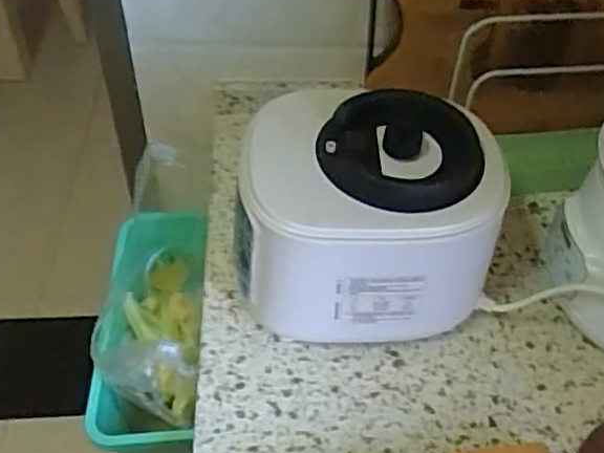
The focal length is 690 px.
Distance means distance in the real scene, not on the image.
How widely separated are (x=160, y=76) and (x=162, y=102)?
34mm

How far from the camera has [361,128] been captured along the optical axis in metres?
0.595

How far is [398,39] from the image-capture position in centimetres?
77.8

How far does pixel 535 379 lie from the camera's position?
637mm

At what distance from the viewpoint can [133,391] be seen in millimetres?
667

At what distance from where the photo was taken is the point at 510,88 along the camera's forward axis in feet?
2.553

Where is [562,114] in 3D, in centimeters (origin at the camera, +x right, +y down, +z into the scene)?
(31.5, -13.5, 80.2)

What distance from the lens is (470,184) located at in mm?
562

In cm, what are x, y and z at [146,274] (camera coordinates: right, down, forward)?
(-17.7, 5.4, 81.2)

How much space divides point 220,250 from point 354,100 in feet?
0.747

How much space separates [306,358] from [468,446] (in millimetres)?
165

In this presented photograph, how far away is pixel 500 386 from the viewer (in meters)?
0.629

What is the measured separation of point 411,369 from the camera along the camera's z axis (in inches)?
25.13

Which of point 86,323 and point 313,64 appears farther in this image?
point 86,323

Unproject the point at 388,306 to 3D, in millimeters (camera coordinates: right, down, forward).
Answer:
(76, 70, 596)

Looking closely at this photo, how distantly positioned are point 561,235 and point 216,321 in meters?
0.342

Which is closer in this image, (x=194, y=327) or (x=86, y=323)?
(x=194, y=327)

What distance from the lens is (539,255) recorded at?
734 mm

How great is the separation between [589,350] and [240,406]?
33.8 cm

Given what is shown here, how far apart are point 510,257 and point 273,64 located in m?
0.364

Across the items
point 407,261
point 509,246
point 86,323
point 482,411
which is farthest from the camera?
point 86,323

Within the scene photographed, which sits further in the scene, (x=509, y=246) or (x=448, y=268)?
(x=509, y=246)

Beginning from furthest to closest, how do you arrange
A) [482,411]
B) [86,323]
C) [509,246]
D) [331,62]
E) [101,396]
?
1. [86,323]
2. [331,62]
3. [509,246]
4. [101,396]
5. [482,411]
